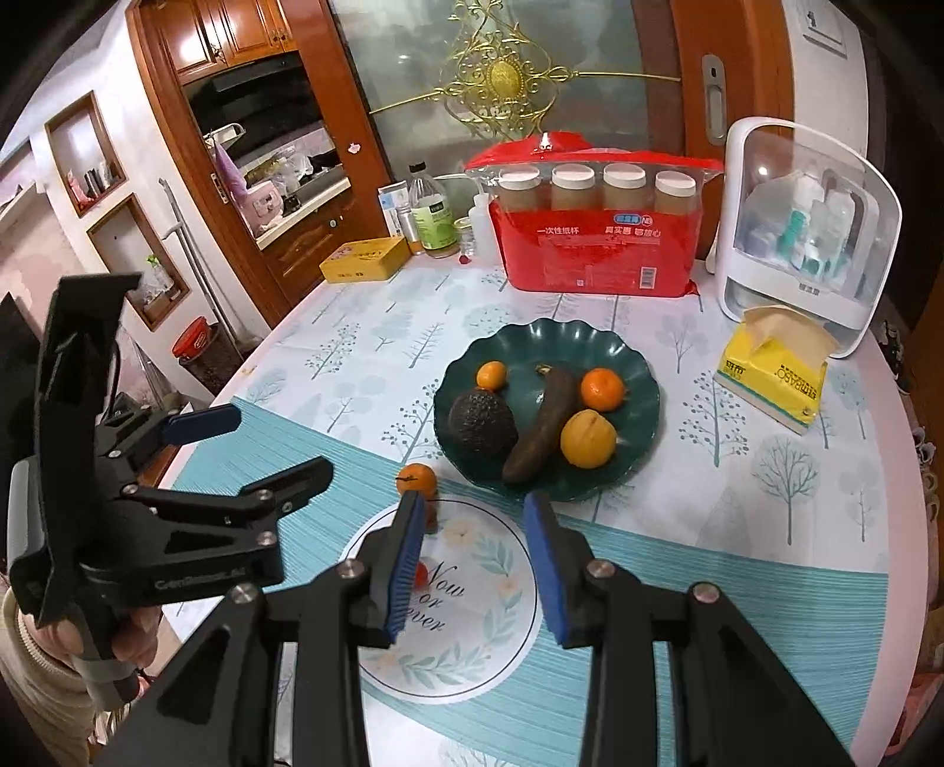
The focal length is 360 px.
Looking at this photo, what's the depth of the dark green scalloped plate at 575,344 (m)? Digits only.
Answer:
0.424
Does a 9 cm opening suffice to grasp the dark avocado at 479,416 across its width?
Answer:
Yes.
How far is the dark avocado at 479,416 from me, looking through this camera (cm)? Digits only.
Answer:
33.4
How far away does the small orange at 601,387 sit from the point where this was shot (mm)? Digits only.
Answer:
346
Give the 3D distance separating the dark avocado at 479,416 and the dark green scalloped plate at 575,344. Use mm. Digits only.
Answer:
171
